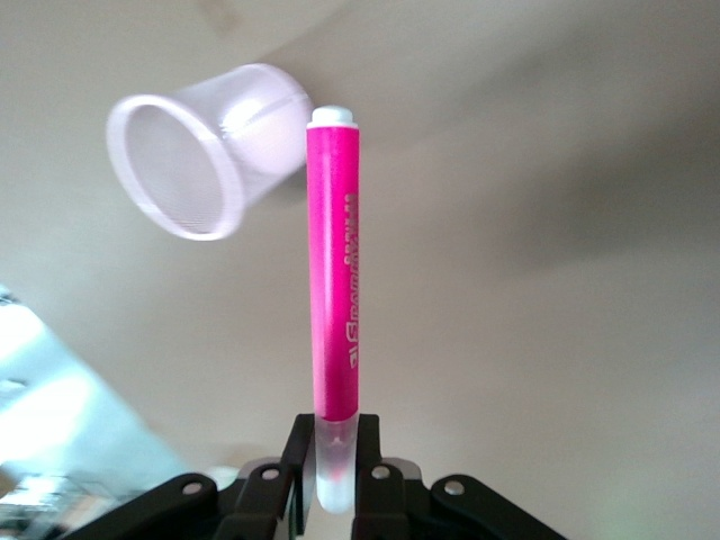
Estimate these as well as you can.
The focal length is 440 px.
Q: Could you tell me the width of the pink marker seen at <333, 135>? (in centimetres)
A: 1.4 cm
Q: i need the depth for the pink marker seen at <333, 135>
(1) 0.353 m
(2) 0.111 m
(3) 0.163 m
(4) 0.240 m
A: 2
